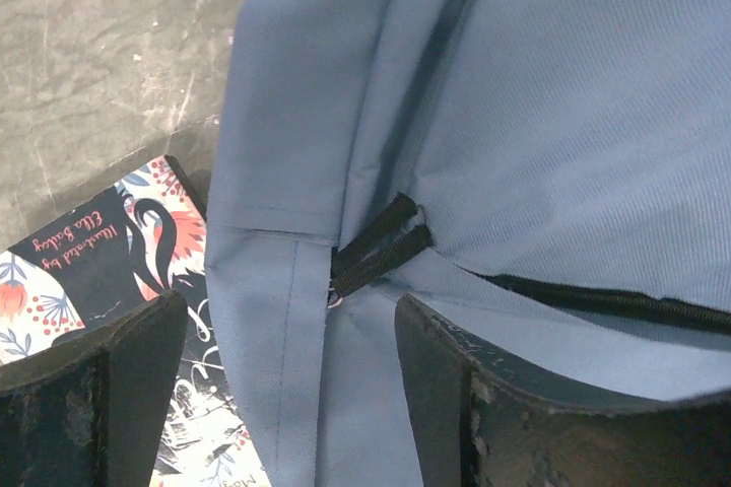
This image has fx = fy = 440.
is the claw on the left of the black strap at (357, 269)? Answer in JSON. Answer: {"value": true}
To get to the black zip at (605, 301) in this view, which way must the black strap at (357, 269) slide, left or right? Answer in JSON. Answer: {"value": "right"}
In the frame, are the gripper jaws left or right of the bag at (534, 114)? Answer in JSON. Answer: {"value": "left"}
